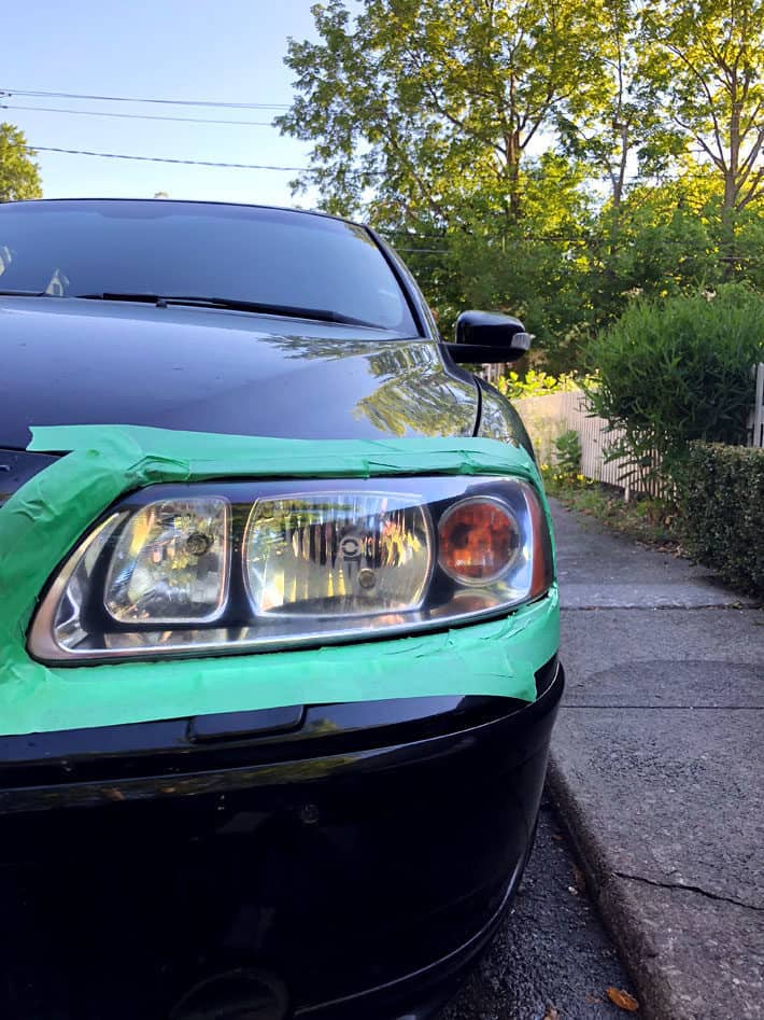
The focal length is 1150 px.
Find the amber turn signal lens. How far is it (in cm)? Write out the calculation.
Pixel: (477, 541)
Opposite edges: (460, 583), (494, 500)
Apparent span = sqrt((494 - 460)^2 + (583 - 500)^2) = 90 px
True span: about 10.2 cm
Distance from the camera = focal length * true span / apparent span = 1150 * 10.2 / 90 = 130.3 cm
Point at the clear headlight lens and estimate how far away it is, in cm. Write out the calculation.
Pixel: (292, 568)
Opposite edges: (46, 594), (546, 538)
Apparent span = sqrt((546 - 46)^2 + (594 - 538)^2) = 503 px
True span: about 54.1 cm
Distance from the camera = focal length * true span / apparent span = 1150 * 54.1 / 503 = 123.7 cm
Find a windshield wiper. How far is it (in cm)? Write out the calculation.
Pixel: (234, 306)
Opposite edges: (74, 295), (380, 327)
Apparent span = sqrt((380 - 74)^2 + (327 - 295)^2) = 308 px
True span: about 51.1 cm
Distance from the camera = focal length * true span / apparent span = 1150 * 51.1 / 308 = 190.8 cm
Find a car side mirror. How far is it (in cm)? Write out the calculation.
Pixel: (489, 338)
Opposite edges: (446, 345), (532, 338)
Apparent span = sqrt((532 - 446)^2 + (345 - 338)^2) = 86 px
True span: about 16.9 cm
Distance from the camera = focal length * true span / apparent span = 1150 * 16.9 / 86 = 226.0 cm
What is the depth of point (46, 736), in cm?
113.0
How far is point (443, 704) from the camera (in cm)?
121.4
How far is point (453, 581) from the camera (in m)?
1.290
